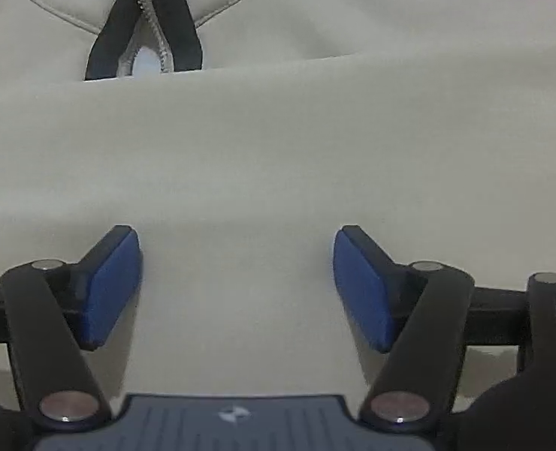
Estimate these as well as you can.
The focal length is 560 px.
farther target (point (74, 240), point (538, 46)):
point (538, 46)
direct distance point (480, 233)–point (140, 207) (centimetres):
10.0
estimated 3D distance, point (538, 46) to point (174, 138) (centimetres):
14.4
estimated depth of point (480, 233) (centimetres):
15.8
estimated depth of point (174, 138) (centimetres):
17.7
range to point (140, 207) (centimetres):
16.3
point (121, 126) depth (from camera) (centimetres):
17.9
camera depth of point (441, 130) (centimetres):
17.7
